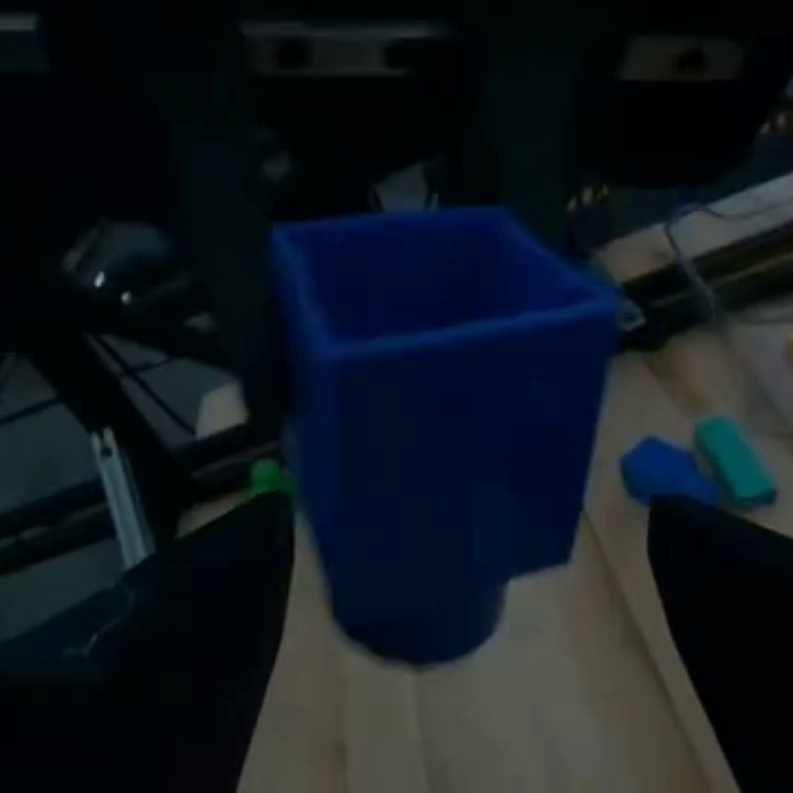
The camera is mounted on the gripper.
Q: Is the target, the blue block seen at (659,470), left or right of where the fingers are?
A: right
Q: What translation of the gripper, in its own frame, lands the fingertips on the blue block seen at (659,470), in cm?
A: 14.9cm right, 14.9cm down, 32.0cm forward
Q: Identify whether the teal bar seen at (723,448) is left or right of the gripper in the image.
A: right
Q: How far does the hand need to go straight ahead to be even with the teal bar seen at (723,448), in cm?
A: 33.6cm
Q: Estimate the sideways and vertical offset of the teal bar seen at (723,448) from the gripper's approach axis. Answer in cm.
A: 19.6cm right, 14.1cm down
